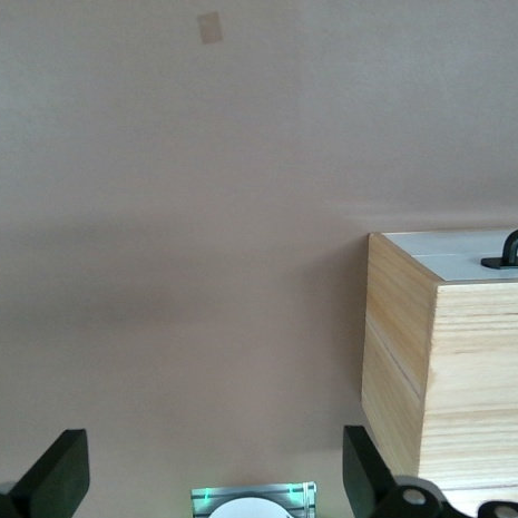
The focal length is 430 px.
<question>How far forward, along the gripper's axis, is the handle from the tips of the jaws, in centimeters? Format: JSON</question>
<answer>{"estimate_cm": 25}</answer>
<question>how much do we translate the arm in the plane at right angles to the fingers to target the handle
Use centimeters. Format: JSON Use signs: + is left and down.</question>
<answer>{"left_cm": -26, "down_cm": -5}</answer>
